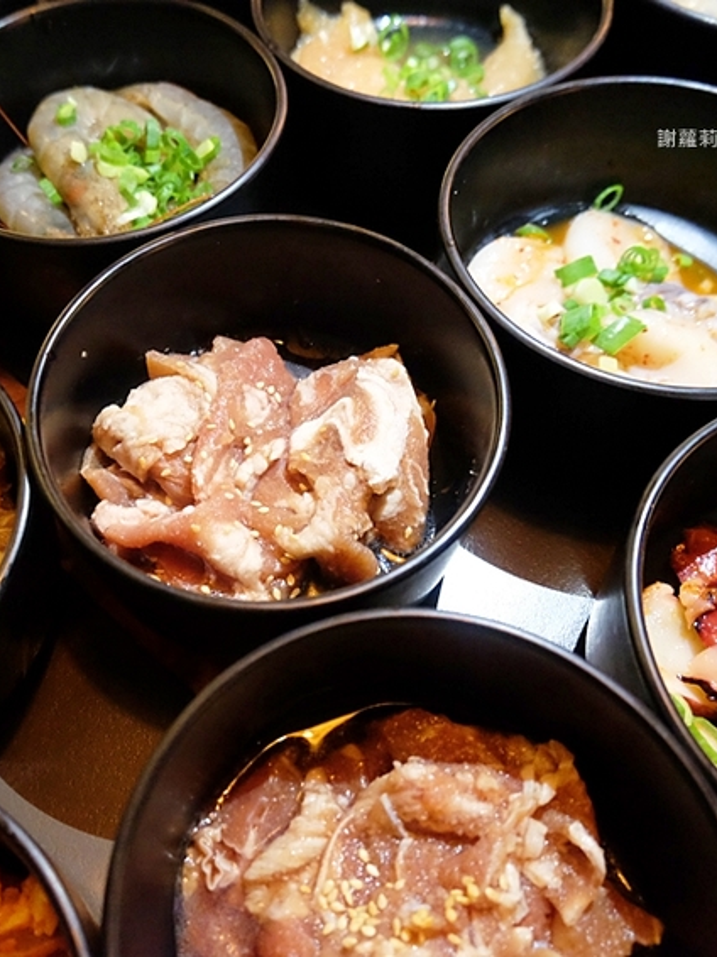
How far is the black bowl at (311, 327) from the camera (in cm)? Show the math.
Edges: (25, 427), (507, 427)
Real size ≈ 14.5 cm
Size in pixels = 507 − 25 = 482 px
Focal length ≈ 920 px
Depth = focal length × real size / size in pixels = 920 × 14.5 / 482 = 27.7 cm
